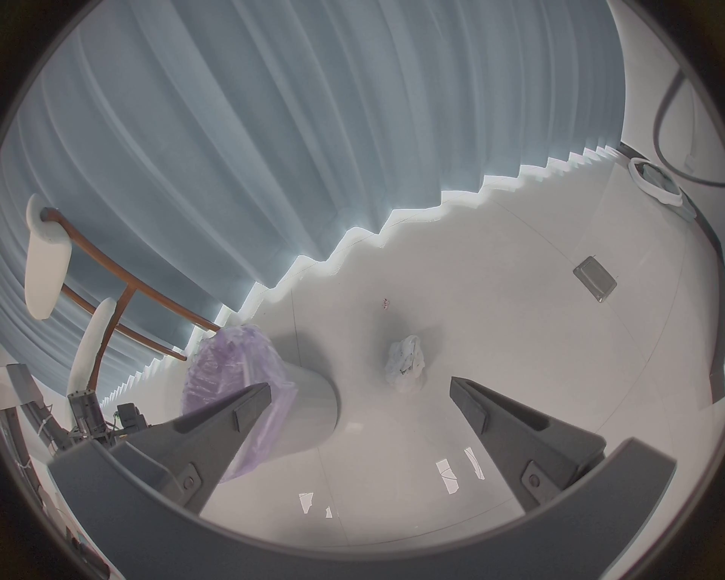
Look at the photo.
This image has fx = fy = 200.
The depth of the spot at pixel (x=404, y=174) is 21.6 inches.
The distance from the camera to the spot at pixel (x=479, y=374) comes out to 13.5 inches.
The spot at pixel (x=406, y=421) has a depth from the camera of 13.3 inches.
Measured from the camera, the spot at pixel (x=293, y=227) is 21.1 inches away.
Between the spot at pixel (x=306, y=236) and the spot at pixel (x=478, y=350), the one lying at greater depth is the spot at pixel (x=306, y=236).
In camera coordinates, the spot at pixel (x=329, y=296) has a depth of 23.4 inches.
